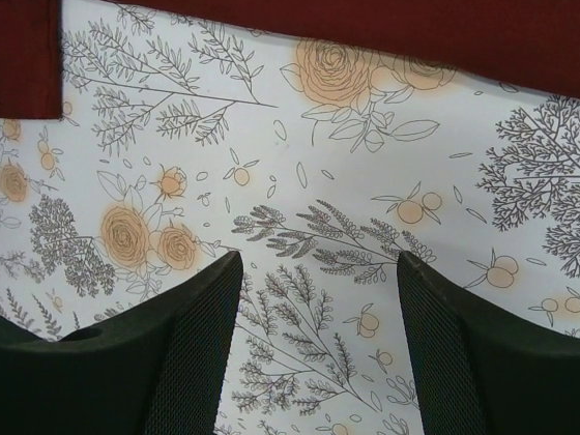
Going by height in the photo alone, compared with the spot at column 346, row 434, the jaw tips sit higher.
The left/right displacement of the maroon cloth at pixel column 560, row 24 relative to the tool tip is 8.8 cm right.
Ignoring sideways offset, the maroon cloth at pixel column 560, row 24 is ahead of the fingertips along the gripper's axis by 6.4 cm.
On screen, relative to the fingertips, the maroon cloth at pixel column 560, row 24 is higher.
